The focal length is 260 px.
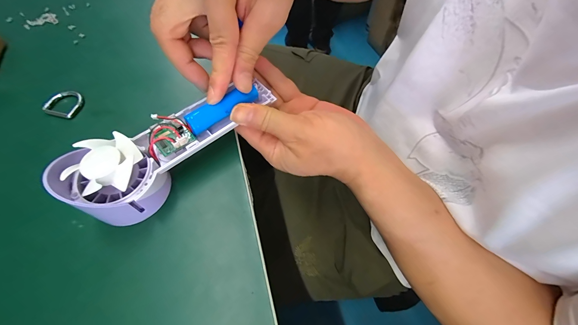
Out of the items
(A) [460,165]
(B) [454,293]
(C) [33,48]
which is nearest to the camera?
(B) [454,293]

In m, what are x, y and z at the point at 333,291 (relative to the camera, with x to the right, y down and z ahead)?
(0.059, 0.168, 0.345)

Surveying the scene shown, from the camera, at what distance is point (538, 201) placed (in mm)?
166

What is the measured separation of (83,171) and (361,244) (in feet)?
0.96

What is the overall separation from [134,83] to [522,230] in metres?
0.37

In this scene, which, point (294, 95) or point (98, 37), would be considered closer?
point (294, 95)

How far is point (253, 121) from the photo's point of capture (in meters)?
0.22

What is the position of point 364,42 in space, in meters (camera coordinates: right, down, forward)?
(0.451, -0.714, 1.567)

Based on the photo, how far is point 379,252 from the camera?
12.84 inches

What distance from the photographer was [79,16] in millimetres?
347

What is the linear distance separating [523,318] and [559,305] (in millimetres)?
31

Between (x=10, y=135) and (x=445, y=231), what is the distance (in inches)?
16.39

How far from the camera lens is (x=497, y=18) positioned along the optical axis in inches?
7.60

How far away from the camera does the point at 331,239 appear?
33.3 centimetres

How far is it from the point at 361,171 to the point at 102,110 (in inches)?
10.26

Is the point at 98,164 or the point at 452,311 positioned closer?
the point at 98,164

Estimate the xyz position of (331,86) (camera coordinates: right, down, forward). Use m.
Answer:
(0.075, -0.135, 0.468)

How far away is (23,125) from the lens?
0.26 meters

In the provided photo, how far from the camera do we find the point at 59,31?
0.33 m

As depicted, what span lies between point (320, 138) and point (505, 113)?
0.13 meters

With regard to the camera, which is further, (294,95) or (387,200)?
(294,95)

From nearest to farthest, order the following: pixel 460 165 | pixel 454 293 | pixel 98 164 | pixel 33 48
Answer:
pixel 98 164
pixel 454 293
pixel 460 165
pixel 33 48

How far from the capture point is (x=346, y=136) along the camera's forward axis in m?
0.22
